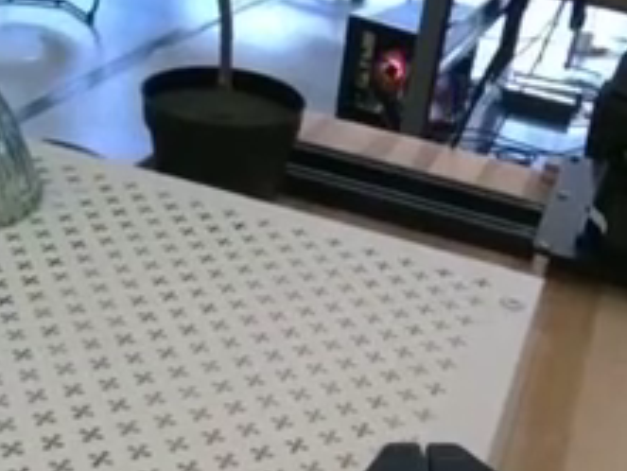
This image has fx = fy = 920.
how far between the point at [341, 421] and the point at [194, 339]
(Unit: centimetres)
approximately 6.4 centimetres
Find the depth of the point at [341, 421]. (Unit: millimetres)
approximately 291 millimetres
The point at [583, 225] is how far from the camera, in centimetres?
approximately 74.8 centimetres
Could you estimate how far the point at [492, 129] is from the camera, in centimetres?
approximately 301.5 centimetres
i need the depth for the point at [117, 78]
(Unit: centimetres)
approximately 355.8 centimetres
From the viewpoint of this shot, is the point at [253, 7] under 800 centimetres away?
yes
